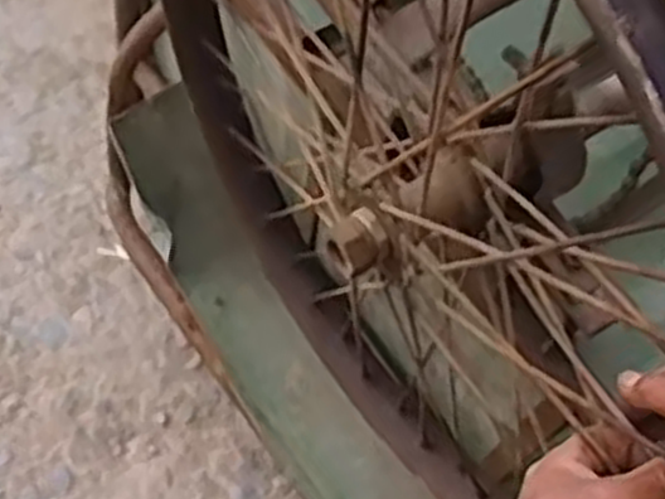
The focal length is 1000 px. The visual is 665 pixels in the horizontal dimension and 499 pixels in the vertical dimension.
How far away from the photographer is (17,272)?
4.030 feet

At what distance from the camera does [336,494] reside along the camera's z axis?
87.9cm

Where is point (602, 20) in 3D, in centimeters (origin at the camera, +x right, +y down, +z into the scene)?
(9.9, -8.3, 36.3)

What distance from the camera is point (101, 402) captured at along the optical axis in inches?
44.04

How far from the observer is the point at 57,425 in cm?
110.5

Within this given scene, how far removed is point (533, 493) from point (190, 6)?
0.432 metres

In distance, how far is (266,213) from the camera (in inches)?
32.64

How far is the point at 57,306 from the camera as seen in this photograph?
3.920 ft

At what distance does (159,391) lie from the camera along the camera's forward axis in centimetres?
111.9

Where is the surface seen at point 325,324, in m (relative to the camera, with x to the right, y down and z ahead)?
(-0.004, 0.064, 0.842)

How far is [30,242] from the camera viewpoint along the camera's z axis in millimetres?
1251

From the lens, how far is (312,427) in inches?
35.89

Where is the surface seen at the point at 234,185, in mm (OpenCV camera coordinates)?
(-76, -50, 824)

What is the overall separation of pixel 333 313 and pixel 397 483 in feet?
0.597
